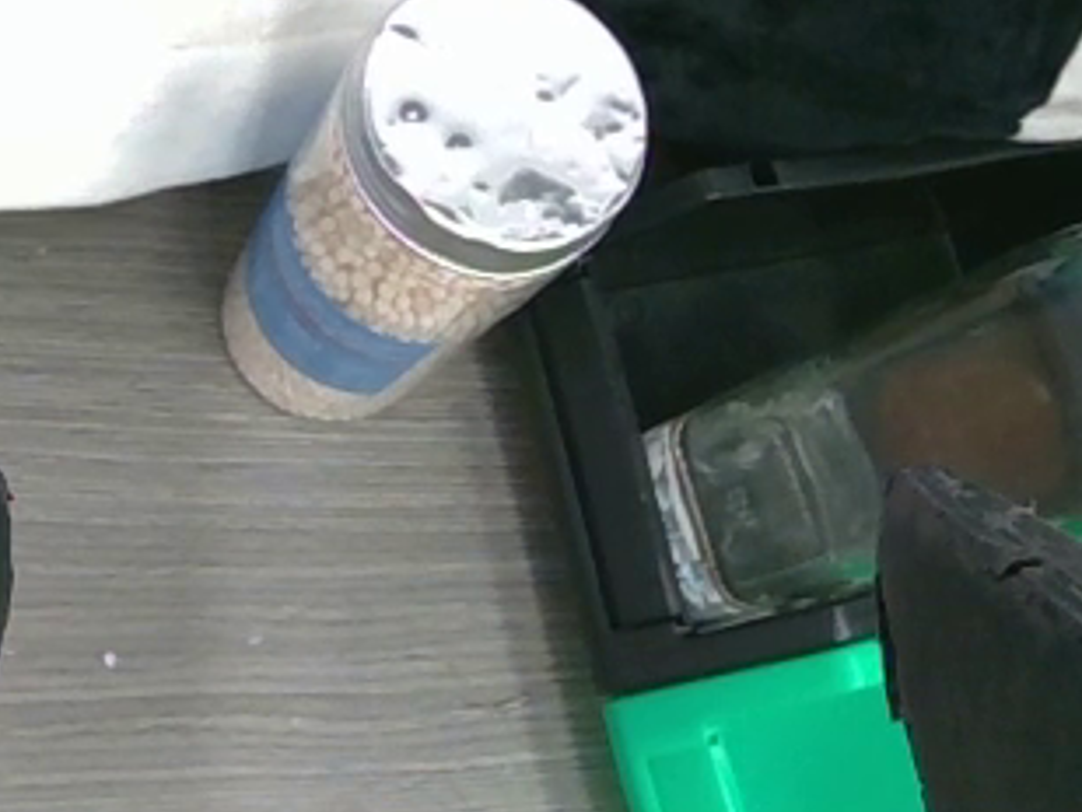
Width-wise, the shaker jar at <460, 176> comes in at 52 mm.
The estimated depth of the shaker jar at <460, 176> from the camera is 274 mm.
